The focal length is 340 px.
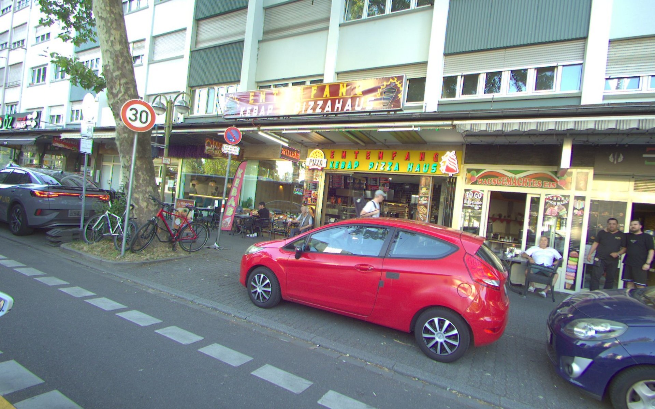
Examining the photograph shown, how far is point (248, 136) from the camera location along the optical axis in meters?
11.6

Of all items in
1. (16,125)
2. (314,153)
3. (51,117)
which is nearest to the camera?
(314,153)

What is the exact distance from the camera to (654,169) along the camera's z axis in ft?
23.5

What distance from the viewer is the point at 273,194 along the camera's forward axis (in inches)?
557

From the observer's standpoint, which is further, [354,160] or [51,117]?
[51,117]

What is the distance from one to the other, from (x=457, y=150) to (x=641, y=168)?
3.83m

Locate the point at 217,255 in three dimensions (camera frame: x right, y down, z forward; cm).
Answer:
(-257, 93, 777)

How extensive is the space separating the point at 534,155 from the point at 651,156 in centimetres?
215

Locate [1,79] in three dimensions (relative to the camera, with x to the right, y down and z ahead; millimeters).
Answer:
(-25527, -10054, 26249)

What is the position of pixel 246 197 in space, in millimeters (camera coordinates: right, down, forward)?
(-3264, -605, 13346)

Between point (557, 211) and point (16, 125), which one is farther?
point (16, 125)

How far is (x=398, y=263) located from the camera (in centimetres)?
397

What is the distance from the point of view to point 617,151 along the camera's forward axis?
748 cm

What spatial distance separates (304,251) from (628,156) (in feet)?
25.2

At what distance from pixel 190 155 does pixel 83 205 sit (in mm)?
6976

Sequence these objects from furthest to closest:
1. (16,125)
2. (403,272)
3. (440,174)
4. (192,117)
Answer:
(16,125) → (192,117) → (440,174) → (403,272)

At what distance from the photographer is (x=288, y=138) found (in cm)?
1110

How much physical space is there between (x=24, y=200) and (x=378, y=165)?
351 inches

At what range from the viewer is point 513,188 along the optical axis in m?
8.47

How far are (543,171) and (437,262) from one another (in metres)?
6.08

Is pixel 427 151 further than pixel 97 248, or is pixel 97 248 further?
pixel 427 151

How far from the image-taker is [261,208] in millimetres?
11680

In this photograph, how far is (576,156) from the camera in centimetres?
786
